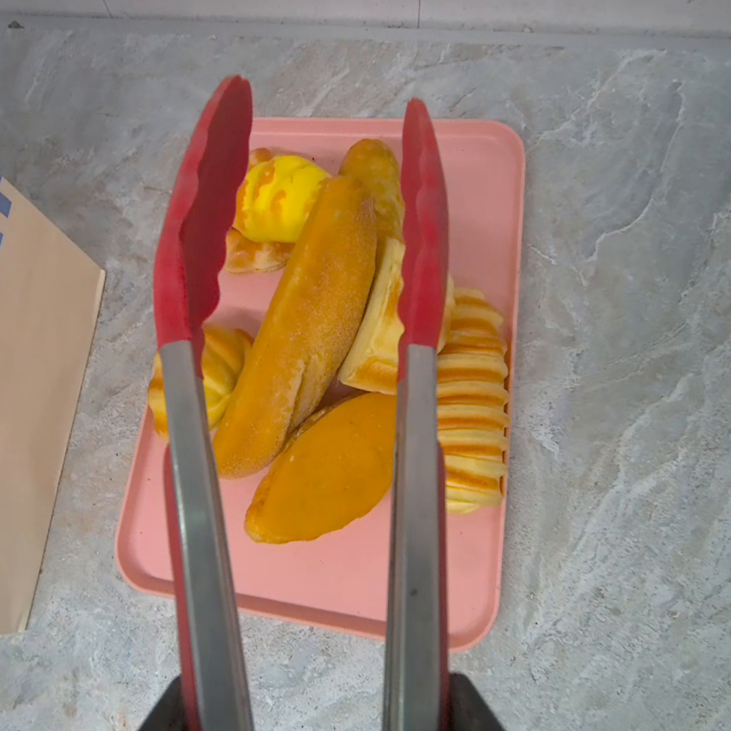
Input: Next: the tray or the bread at (315, 311), which is closer to the camera? Answer in a sentence.
Output: Between the tray and the bread at (315, 311), the one closer to the camera is the bread.
Input: Not the length, the width: how wide is the bread at (315, 311)? Answer in a sentence.
Output: Side to side, the width of the bread at (315, 311) is about 2.1 in.
